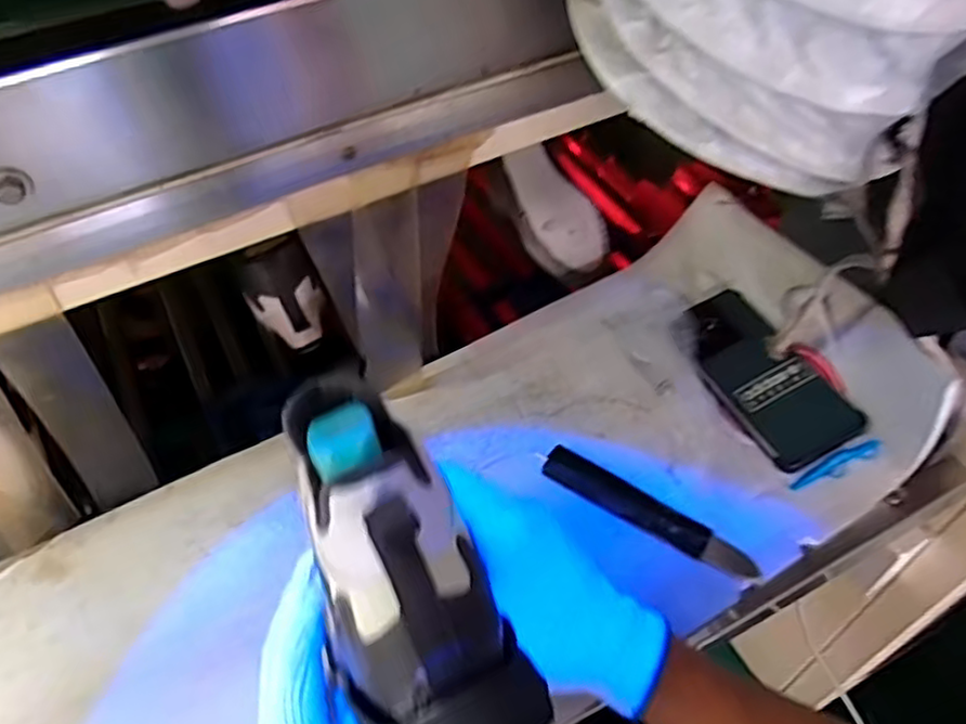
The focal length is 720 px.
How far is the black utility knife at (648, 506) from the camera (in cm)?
53.9
